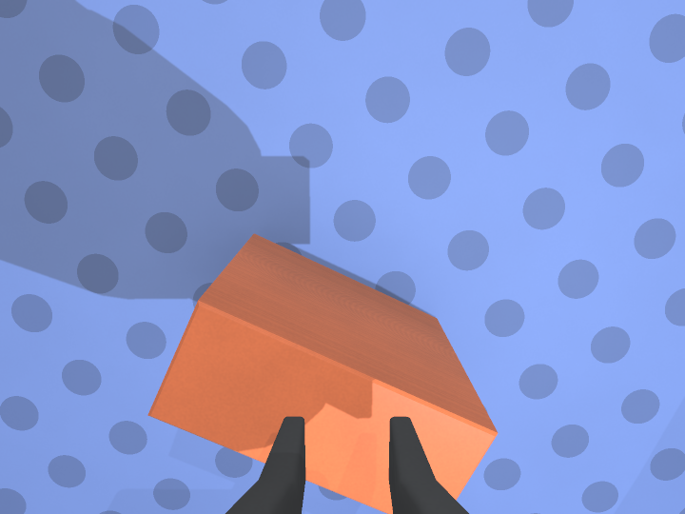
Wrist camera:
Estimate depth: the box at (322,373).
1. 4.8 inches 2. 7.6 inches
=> 1.
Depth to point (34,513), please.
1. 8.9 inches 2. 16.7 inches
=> 1.
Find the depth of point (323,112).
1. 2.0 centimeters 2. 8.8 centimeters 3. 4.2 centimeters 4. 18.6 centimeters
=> 4.
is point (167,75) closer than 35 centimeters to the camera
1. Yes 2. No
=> 1.
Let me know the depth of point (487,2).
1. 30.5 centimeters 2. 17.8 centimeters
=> 2.
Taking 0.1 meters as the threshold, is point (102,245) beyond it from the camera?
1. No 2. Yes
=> 2.
